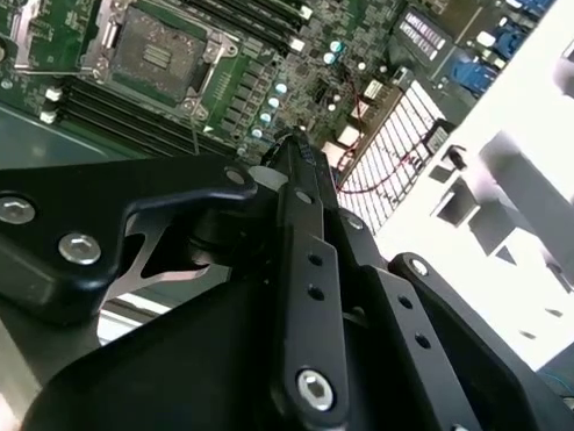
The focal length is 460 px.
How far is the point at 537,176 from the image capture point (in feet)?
1.218

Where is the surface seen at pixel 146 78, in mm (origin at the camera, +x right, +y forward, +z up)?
(-105, 337, 103)

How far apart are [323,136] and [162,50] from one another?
5.37 inches

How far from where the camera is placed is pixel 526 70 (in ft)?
0.620

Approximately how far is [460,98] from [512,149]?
0.194 m

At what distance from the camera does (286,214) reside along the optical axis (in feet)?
0.366

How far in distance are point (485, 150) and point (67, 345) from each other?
38.5 centimetres

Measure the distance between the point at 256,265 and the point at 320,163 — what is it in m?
0.057

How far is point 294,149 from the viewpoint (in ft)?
0.526

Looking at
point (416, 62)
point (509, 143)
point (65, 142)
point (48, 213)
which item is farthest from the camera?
point (509, 143)

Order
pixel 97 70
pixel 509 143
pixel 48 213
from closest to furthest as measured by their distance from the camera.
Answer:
pixel 48 213
pixel 97 70
pixel 509 143

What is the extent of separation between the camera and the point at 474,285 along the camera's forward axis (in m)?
0.485

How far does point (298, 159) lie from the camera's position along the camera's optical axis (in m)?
0.154

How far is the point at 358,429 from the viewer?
0.243 ft

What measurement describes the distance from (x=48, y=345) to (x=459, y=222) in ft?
1.190

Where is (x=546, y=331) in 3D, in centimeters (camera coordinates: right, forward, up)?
(28.6, 52.4, -12.8)

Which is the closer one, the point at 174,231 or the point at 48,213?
the point at 48,213

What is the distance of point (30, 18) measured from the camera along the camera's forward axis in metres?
0.265

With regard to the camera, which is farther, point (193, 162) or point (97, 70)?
point (97, 70)

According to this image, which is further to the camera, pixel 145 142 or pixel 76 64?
pixel 145 142

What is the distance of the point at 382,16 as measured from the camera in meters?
0.318

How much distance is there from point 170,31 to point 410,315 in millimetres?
291

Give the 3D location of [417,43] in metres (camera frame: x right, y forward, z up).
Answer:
(0.076, 0.268, 0.101)
